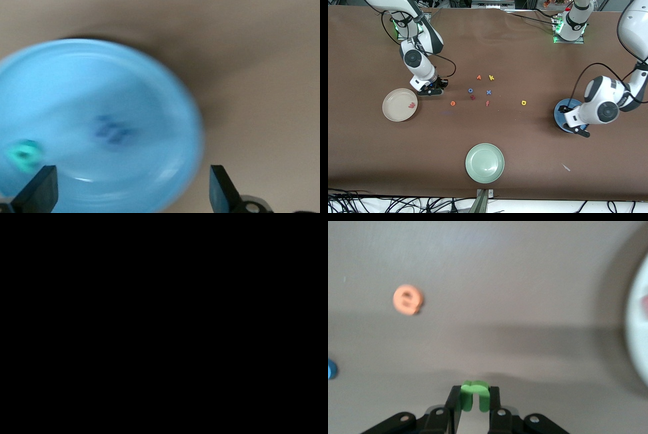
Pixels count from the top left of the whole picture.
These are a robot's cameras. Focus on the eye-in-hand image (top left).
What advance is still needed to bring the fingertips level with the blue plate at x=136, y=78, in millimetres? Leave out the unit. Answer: 62
